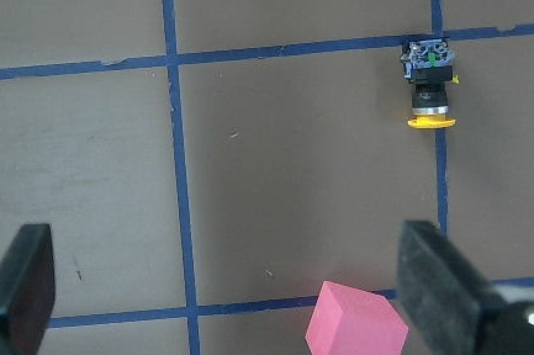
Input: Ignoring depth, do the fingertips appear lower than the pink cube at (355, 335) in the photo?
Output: No.
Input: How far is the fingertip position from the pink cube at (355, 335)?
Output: Approximately 37.7 centimetres.
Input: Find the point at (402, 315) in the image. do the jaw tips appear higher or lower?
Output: Higher.
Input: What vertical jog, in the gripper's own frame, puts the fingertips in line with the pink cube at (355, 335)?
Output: 22.2 centimetres down.
